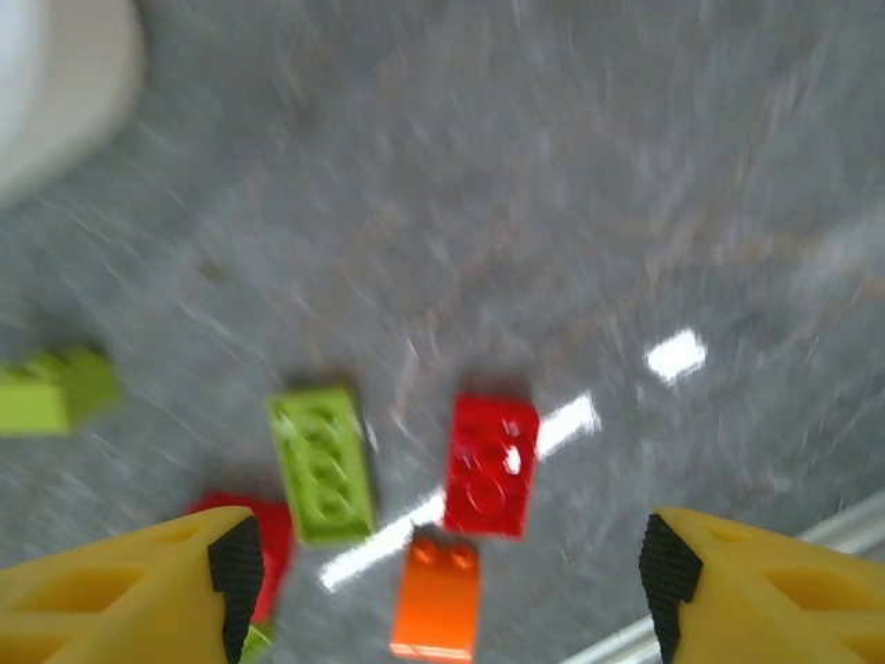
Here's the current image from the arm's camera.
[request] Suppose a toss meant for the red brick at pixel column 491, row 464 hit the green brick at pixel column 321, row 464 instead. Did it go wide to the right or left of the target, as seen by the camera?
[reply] left
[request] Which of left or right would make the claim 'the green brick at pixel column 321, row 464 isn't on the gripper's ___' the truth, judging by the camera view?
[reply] right
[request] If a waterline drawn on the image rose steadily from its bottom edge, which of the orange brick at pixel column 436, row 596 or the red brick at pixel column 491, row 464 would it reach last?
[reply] the red brick
